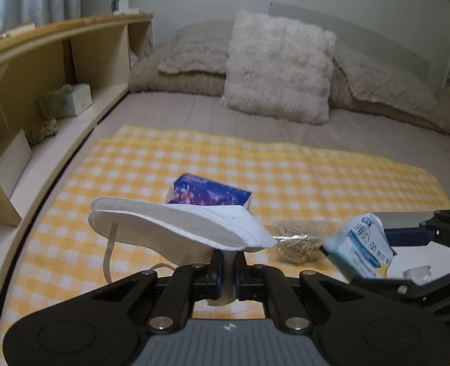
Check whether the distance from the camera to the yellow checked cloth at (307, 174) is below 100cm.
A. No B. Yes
B
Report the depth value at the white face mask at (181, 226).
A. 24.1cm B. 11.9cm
B
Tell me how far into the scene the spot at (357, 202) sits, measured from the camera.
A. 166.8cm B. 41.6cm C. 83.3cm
B
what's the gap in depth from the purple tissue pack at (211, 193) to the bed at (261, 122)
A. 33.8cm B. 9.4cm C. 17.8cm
A
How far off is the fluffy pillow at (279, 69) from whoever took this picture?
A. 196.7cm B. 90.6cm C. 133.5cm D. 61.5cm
D
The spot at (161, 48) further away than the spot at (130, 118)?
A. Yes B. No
A
